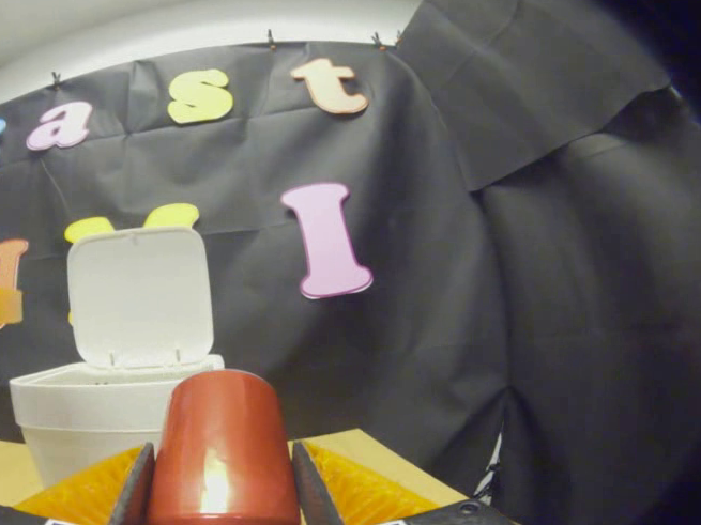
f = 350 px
The 3D distance between the spot at (305, 181) and the white bin at (75, 415) comes to 30 inches.
The scene depth at the white bin at (75, 415) is 7 inches.
Out of the spot at (278, 461) and the spot at (305, 181), closest to the camera is the spot at (278, 461).
The depth of the spot at (286, 318) exceeds that of the red pop can at (223, 466) by 26 inches.
